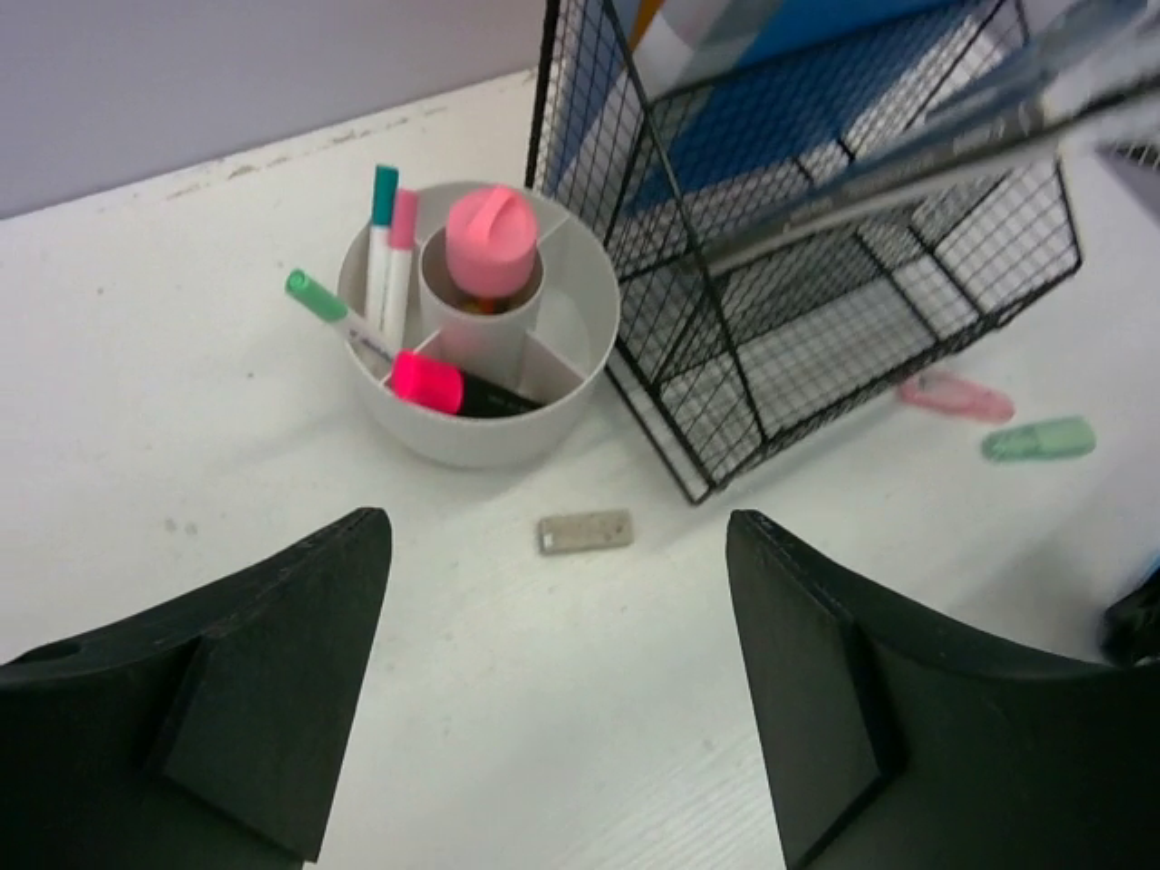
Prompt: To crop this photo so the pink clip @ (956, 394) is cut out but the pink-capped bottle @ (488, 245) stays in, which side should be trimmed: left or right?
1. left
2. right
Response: 2

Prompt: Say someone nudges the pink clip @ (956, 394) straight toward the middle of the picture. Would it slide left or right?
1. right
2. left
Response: 2

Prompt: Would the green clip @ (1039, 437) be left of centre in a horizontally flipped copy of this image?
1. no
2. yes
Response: 2

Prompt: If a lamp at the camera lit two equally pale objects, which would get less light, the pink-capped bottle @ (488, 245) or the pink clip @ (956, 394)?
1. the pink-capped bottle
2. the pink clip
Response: 2

